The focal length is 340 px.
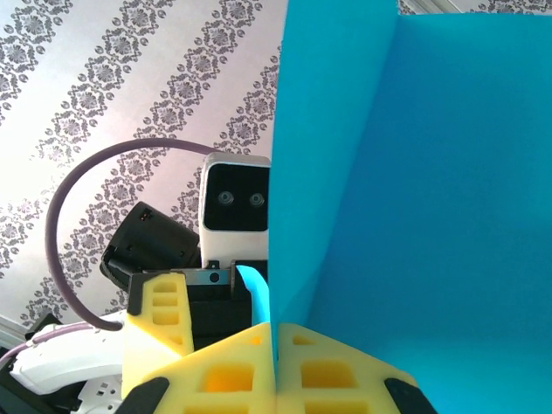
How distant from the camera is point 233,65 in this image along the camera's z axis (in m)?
0.67

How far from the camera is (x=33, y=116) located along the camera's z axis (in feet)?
2.08

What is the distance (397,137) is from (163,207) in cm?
58.0

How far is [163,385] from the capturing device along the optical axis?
0.06 meters

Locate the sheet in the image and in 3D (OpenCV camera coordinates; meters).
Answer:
[451, 217], at (0.079, 0.005, 0.153)

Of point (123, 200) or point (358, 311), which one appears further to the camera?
point (123, 200)

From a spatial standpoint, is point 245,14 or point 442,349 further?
point 245,14

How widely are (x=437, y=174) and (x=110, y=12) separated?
0.70 meters

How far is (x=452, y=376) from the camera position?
140 mm

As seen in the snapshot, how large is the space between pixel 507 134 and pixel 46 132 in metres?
0.73

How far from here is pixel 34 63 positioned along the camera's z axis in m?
0.63

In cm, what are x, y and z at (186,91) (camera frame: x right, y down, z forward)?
(-17.2, -22.3, 66.2)

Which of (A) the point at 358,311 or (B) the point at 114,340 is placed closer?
(A) the point at 358,311

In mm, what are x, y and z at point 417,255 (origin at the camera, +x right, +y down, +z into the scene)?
(63, 22, 152)

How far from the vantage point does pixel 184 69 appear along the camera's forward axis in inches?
25.91

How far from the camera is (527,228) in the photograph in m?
0.15

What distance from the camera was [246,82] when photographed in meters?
0.68

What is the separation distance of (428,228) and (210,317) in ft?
0.39
